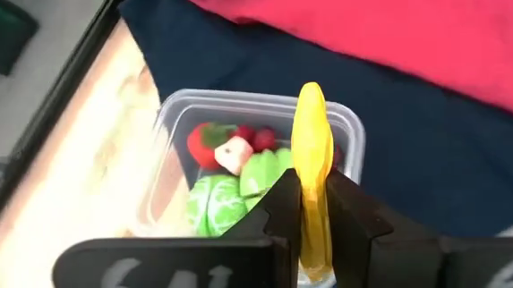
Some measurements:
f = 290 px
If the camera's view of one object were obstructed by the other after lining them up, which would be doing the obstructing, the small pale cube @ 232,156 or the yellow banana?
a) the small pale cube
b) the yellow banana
b

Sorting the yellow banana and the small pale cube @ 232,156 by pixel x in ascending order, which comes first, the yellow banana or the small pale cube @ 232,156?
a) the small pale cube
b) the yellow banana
a

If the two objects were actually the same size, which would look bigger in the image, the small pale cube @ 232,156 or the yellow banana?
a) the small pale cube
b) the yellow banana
b

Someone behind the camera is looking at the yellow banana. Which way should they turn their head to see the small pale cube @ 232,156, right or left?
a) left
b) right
a

